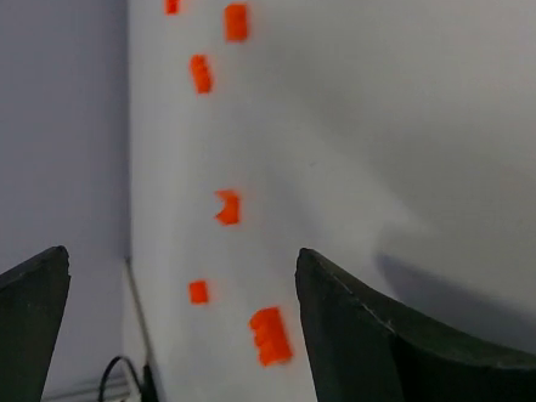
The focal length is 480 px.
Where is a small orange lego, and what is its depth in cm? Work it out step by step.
Location: (270, 339)
Endpoints: (262, 309), (277, 363)
Apparent size = sqrt((277 - 262)^2 + (363 - 309)^2) = 56 px
Real size: about 2.5 cm
Depth = focal length * real size / apparent size = 480 * 2.5 / 56 = 21.4 cm
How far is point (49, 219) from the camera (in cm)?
71.2
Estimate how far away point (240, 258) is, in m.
0.261
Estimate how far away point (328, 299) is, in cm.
10.9
